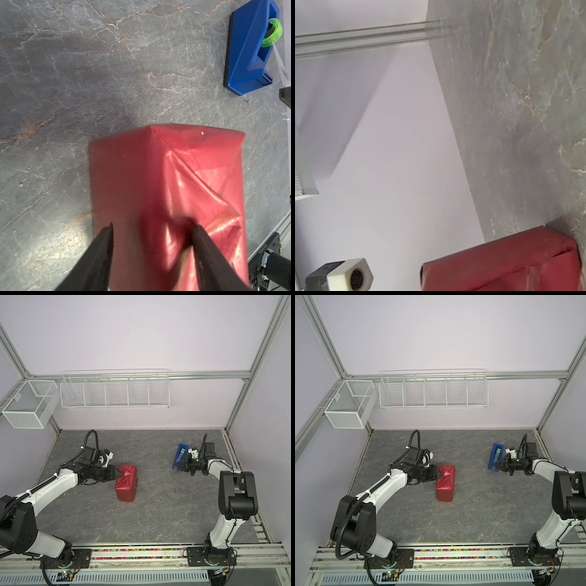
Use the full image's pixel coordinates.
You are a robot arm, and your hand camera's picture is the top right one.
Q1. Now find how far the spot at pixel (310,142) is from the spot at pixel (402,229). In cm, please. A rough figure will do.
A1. 25

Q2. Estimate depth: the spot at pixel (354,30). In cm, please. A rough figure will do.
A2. 86

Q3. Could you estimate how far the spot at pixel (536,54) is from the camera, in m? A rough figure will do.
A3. 0.28

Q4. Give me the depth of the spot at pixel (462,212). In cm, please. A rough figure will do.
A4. 86

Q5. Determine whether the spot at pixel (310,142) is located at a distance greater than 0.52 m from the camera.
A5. Yes.

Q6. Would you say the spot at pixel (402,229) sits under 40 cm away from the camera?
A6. No.

